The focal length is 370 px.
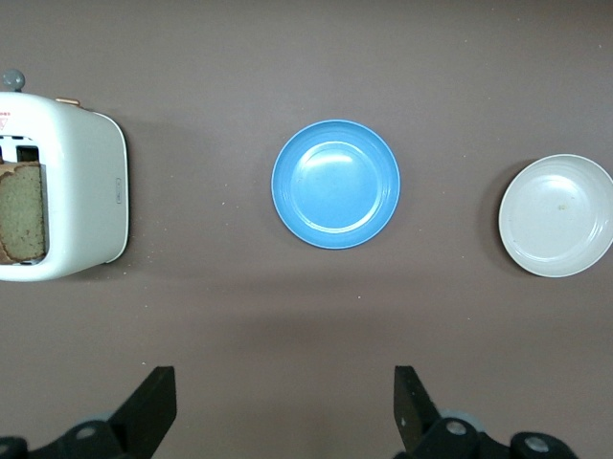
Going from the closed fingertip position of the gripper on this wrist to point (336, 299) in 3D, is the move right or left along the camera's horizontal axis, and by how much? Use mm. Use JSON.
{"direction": "right", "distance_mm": 55}

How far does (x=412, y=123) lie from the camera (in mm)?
590

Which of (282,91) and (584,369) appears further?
(584,369)

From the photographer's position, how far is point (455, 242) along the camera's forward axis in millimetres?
614

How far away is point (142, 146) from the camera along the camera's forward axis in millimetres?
582

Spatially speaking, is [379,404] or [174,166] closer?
[174,166]

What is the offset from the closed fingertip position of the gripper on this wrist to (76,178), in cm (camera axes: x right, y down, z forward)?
(-27.3, -12.9, 28.2)

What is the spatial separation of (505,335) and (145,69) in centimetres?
73.4

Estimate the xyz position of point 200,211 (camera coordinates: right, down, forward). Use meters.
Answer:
(-0.175, -0.035, 0.597)

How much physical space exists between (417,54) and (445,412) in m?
0.61

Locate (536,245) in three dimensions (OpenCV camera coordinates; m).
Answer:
(0.378, 0.019, 0.613)

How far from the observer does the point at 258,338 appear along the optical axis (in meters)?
0.62

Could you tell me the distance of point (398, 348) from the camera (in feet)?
2.08

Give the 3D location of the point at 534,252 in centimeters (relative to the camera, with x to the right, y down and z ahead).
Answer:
(37.5, 3.2, 61.4)

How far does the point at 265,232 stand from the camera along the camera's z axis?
0.60m

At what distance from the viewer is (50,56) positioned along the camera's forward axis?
0.56 metres

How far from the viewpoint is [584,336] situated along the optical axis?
2.103ft

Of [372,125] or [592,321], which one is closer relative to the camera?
[372,125]

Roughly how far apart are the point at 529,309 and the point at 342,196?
1.239ft

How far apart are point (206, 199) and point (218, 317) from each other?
19.8 centimetres

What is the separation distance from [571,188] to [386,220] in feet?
1.03

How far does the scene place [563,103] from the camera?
593mm

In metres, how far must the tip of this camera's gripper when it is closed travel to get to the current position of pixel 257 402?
0.53

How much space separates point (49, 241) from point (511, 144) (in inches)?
26.62

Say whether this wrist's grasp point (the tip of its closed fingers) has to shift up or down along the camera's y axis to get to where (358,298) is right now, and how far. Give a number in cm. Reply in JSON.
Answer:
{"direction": "down", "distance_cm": 4.7}
